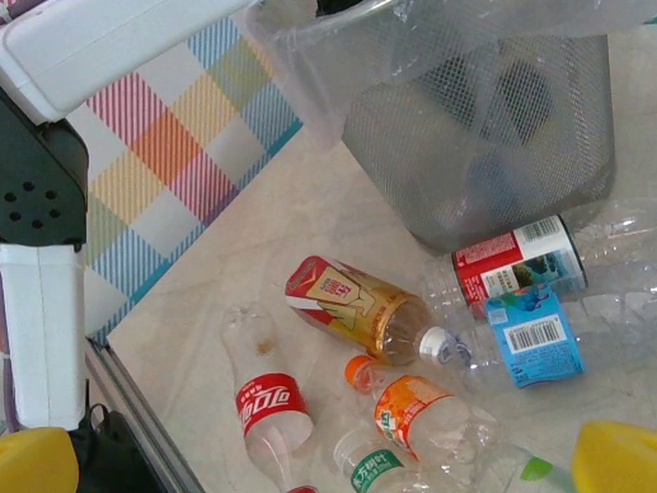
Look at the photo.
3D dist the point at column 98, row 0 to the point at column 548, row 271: 35.5cm
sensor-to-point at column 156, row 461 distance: 52.9cm
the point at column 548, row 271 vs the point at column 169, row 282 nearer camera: the point at column 548, row 271
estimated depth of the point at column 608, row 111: 41.3cm
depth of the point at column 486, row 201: 41.4cm
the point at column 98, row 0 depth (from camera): 28.3cm
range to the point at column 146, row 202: 79.2cm
